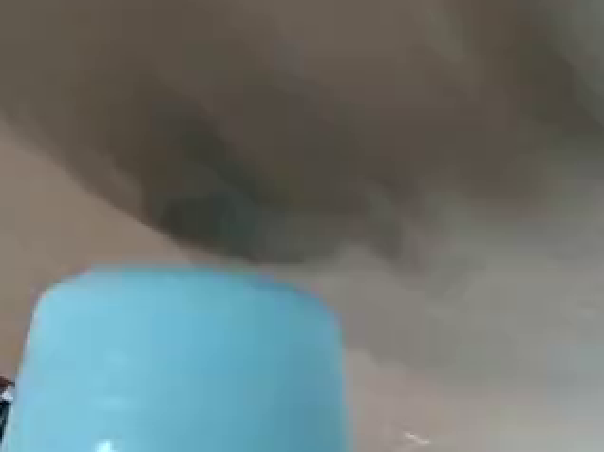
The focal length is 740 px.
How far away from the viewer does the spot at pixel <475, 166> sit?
approx. 10.6 cm
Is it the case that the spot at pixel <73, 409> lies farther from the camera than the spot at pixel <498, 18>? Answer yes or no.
yes
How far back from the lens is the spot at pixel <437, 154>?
approx. 10.6 cm
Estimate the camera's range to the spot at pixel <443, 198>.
approx. 11.7 cm
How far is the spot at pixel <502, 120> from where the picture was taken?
approx. 9.5 cm
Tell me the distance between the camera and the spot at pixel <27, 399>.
approx. 10.9 cm
